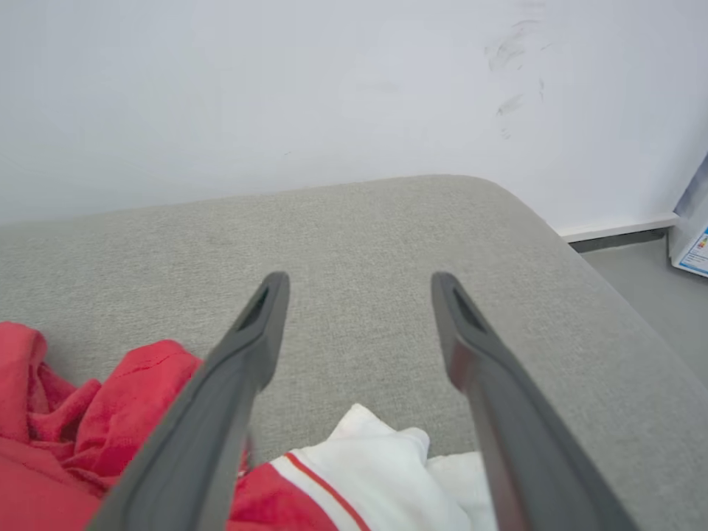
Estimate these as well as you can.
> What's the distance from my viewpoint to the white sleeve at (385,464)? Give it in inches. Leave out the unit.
7.0
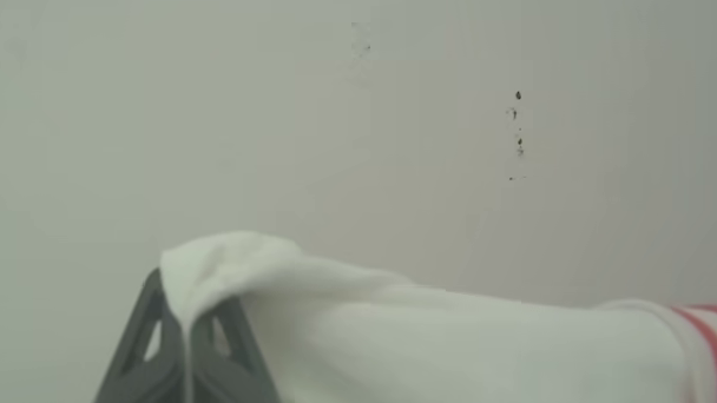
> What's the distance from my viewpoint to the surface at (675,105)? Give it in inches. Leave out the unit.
16.3
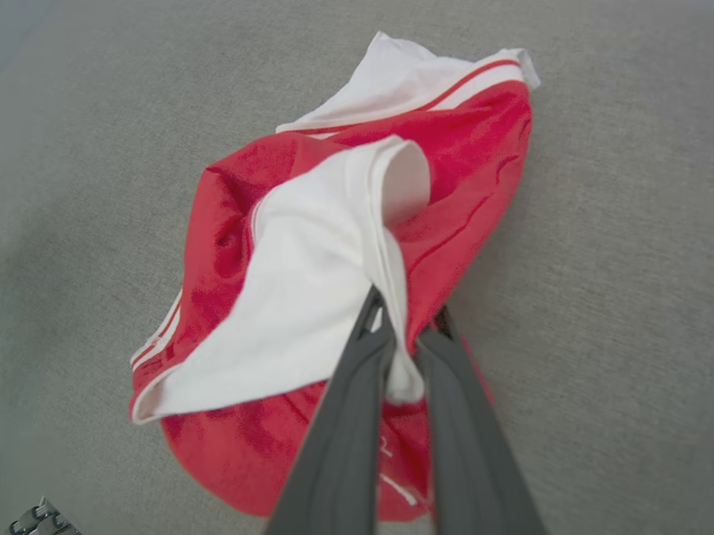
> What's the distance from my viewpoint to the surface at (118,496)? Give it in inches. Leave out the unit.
9.2
